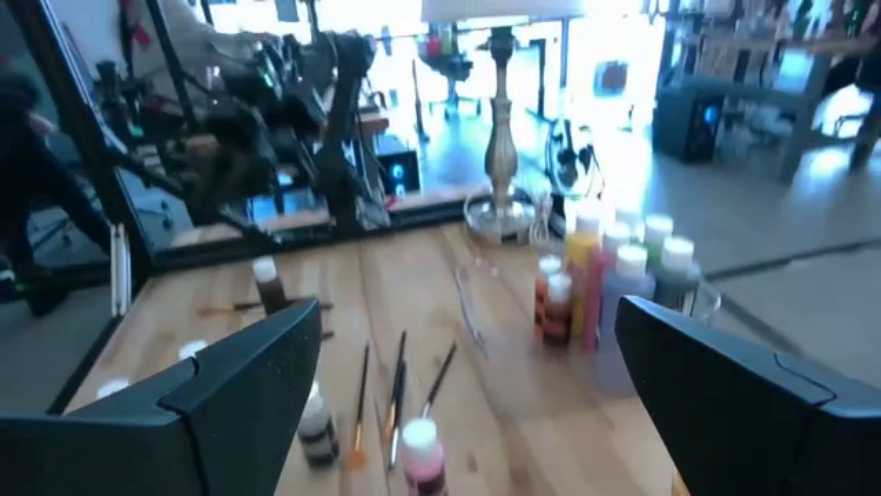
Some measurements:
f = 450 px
<question>In the wrist camera image, does the purple bottle seen at (628, 281) need to be moved right or left to be at the small pink paint bottle seen at (423, 449)?</question>
<answer>left</answer>
<question>If the gripper picked up the small pink paint bottle seen at (423, 449), would it bring it closer to the camera or farther from the camera to place it at the tall yellow bottle seen at (582, 241)?</question>
<answer>farther</answer>
<question>Should the small pink paint bottle seen at (423, 449) go down or up in the frame in order to reach the purple bottle seen at (628, 281)?</question>
<answer>up</answer>
<question>The small pink paint bottle seen at (423, 449) stays where it is. Does the tall yellow bottle seen at (582, 241) need to be moved left or right to reach it?</question>
<answer>left</answer>
<question>The tall yellow bottle seen at (582, 241) remains still. In the picture, must the small pink paint bottle seen at (423, 449) travel down or up to get to it?</question>
<answer>up</answer>
